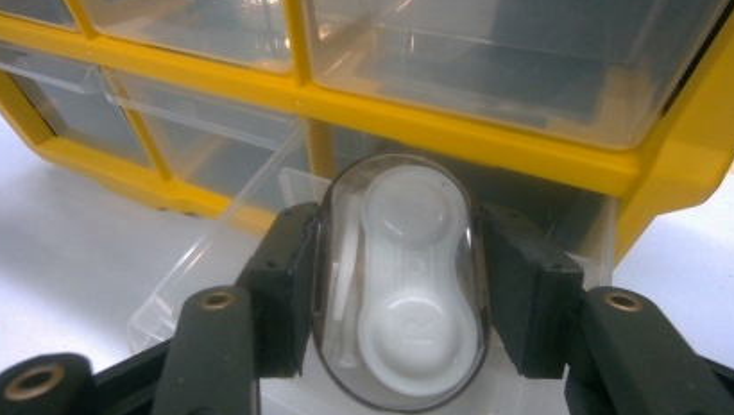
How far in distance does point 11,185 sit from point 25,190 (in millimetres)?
16

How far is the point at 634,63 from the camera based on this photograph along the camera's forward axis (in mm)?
101

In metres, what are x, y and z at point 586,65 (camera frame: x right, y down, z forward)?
(0.061, -0.039, 0.108)

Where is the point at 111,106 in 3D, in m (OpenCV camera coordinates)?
(-0.152, -0.060, 0.227)

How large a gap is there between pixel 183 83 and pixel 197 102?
0.010 meters

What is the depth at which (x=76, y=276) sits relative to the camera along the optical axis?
23.5 cm

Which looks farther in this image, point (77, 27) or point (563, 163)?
point (77, 27)

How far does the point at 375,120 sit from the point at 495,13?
53 mm

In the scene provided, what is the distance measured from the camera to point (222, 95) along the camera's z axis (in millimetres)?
169

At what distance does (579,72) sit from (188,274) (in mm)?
219

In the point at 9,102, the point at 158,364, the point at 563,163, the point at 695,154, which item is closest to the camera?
the point at 158,364

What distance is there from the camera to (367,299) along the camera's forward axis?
3.01 inches

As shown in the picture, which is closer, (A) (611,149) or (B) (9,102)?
(A) (611,149)

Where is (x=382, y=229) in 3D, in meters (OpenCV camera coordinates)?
(0.003, 0.005, 0.081)

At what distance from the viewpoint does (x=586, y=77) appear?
109 mm

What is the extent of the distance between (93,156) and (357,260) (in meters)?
0.280

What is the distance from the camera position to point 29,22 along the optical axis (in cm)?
20.3

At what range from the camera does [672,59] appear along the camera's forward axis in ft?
0.316

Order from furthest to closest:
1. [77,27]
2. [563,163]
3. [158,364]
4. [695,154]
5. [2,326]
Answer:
1. [2,326]
2. [77,27]
3. [563,163]
4. [695,154]
5. [158,364]

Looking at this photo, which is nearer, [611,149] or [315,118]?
[611,149]

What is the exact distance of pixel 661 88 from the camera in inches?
3.97

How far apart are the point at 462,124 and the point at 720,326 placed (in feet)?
0.652

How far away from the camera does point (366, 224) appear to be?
8.2 cm
